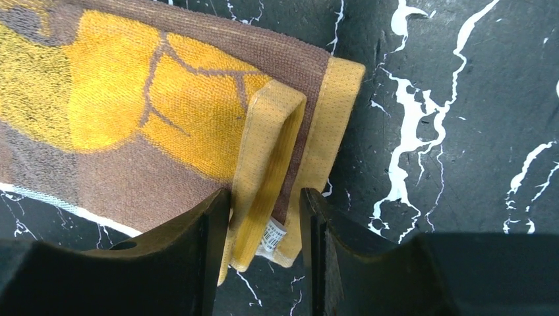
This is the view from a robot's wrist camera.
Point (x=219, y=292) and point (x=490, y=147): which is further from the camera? Out of point (x=219, y=292) and point (x=490, y=147), the one further from the camera is point (x=219, y=292).
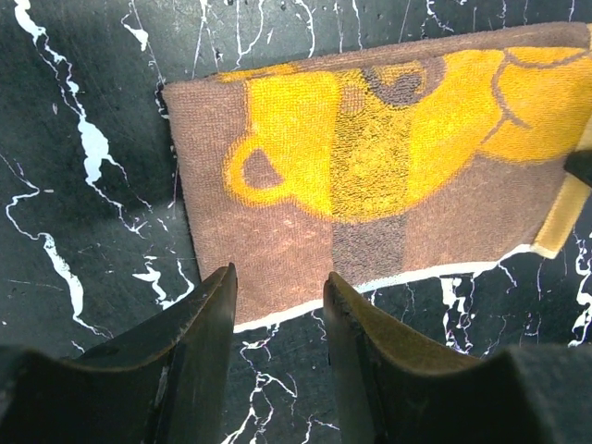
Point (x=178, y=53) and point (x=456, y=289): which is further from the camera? Out of point (x=178, y=53) and point (x=456, y=289), the one further from the camera is point (x=456, y=289).
